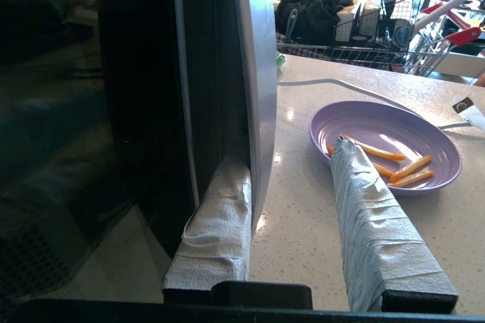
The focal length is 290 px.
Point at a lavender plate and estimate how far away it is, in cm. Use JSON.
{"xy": [386, 127], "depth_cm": 43.6}
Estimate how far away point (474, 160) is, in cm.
41.2
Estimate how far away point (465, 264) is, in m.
0.284
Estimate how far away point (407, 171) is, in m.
0.351
